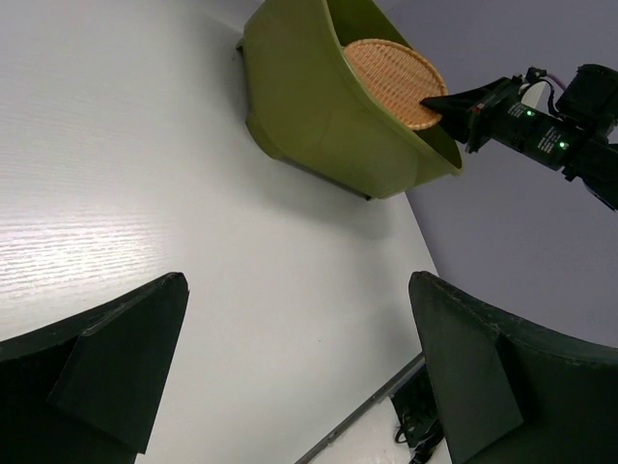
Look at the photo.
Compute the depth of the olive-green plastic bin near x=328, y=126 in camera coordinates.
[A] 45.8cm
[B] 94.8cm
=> A
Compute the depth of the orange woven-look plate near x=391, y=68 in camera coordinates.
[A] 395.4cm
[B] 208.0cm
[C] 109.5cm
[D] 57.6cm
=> D
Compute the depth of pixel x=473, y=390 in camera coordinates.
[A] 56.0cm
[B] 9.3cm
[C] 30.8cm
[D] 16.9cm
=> B
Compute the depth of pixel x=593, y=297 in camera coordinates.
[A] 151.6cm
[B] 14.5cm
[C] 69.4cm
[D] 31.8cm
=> C
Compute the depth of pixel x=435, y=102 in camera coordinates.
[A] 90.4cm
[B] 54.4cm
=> B
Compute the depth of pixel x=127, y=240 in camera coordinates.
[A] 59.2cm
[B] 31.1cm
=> B
